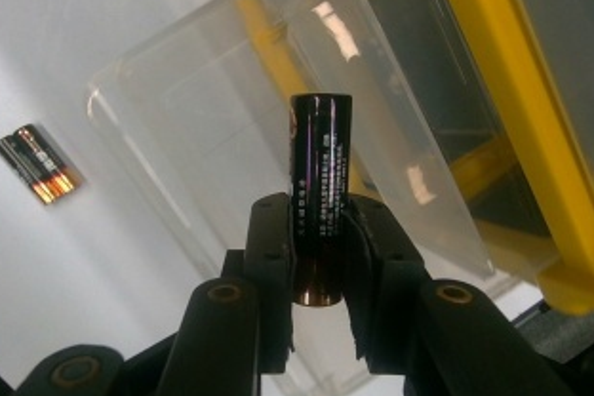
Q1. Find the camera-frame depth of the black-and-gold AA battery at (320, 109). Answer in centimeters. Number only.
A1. 9.6

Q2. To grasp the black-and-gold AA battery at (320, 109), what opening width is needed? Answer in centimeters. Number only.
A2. 1.4

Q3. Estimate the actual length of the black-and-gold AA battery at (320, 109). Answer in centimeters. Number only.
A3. 5.3

